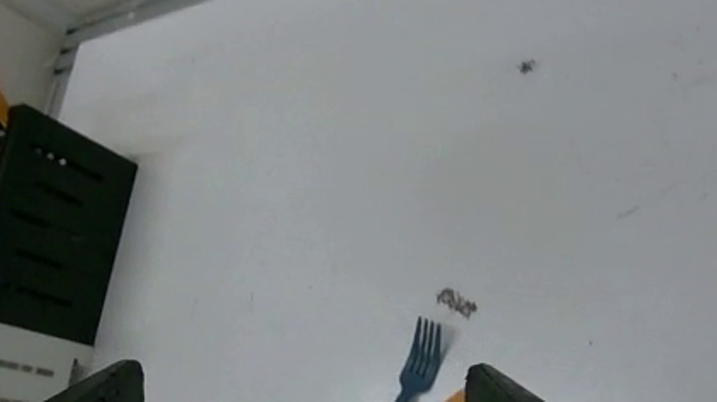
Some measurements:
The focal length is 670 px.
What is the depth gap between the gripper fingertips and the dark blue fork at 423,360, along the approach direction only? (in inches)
6.4 inches
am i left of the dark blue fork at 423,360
yes
